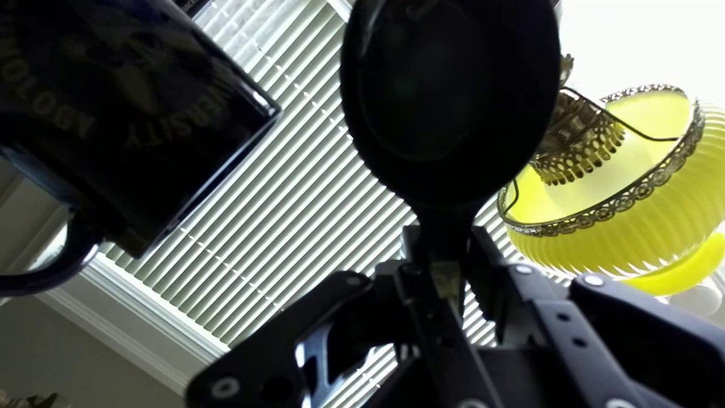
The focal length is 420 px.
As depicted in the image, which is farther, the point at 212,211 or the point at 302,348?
the point at 212,211

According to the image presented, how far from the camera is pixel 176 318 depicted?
736 millimetres

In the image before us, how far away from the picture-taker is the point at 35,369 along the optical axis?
73.4cm

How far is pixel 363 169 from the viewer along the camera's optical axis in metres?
0.68

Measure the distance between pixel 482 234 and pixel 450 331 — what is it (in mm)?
69

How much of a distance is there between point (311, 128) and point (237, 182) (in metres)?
0.15

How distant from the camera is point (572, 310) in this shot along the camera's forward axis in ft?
0.32

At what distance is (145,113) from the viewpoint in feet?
0.41

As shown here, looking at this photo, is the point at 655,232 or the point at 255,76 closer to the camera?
the point at 655,232

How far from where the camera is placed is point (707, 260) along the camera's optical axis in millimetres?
350

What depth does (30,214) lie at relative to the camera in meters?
0.64

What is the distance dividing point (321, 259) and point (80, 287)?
1.307 ft

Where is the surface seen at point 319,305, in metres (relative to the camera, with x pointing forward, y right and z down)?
(0.107, -0.012, 0.026)

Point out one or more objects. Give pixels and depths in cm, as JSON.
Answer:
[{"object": "mug", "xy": [125, 114], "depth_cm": 12.2}]

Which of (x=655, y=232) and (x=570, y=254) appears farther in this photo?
(x=570, y=254)

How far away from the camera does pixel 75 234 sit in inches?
5.36

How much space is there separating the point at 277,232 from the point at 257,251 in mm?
51

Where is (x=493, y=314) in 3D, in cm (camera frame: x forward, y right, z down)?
(12.8, 4.0, 3.3)
